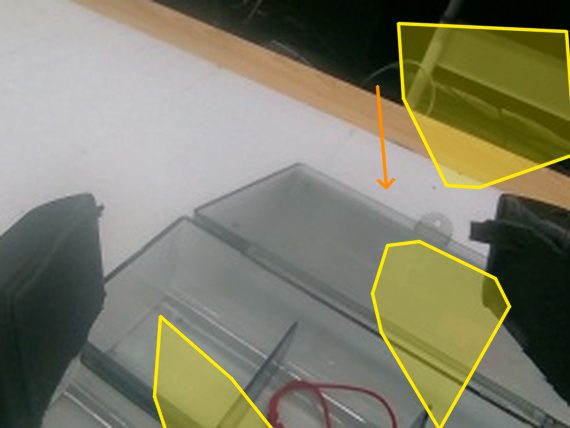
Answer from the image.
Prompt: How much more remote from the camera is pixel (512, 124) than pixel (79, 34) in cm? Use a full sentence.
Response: Subtracting the depth of pixel (79, 34) from that of pixel (512, 124) gives 130.0 cm.

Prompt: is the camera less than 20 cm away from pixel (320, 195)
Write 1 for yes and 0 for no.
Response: 0

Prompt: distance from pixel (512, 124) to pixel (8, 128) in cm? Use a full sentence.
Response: Pixel (8, 128) lies at a distance from pixel (512, 124) of about 168.2 cm.

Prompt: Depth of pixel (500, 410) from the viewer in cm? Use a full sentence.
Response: The z-distance from the camera to pixel (500, 410) is 18.6 cm.

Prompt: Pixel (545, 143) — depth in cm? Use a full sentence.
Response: The depth at pixel (545, 143) is 171.8 cm.

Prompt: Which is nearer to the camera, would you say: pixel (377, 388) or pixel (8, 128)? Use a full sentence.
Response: In the comparison between pixel (377, 388) and pixel (8, 128), the closer to the camera is pixel (377, 388).

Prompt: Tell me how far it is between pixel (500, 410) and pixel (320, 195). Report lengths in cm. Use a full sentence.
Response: As the crow flies, pixel (500, 410) to pixel (320, 195) is 15.8 cm.

